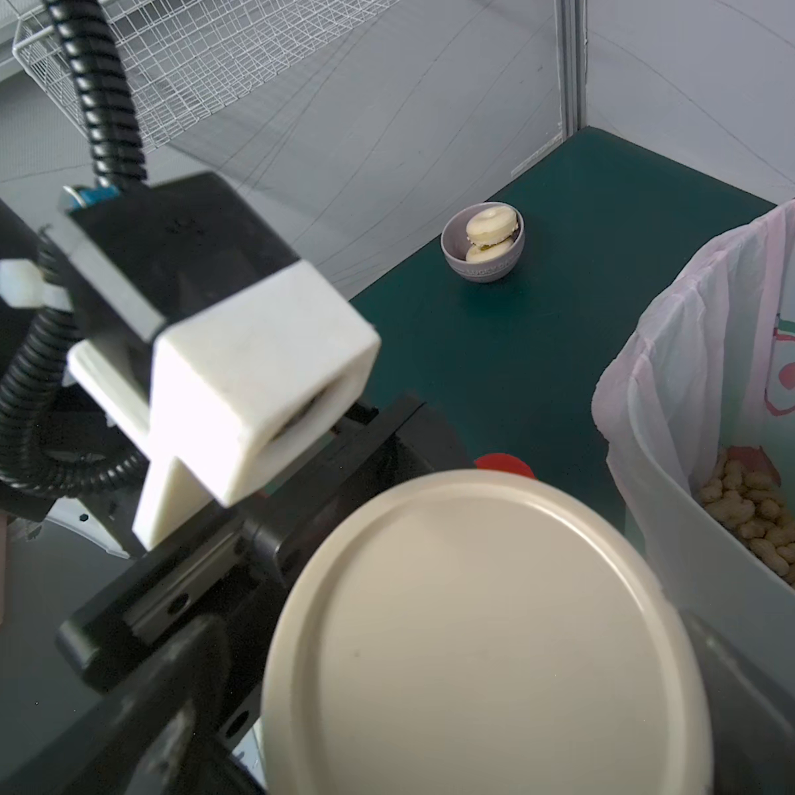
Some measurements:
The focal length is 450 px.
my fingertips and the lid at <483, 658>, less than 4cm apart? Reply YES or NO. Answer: YES
